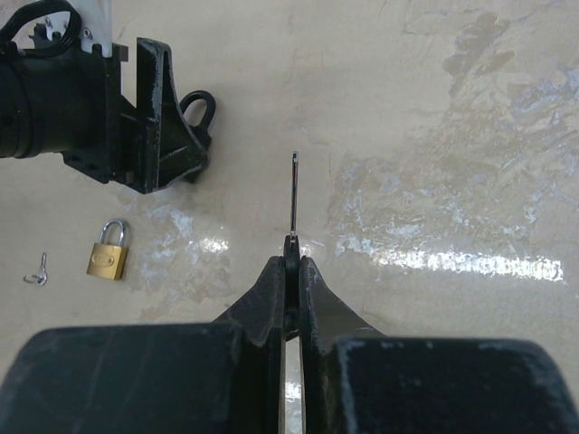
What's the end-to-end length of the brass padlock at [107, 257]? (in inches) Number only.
2.3
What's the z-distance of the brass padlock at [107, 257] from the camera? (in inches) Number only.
13.1
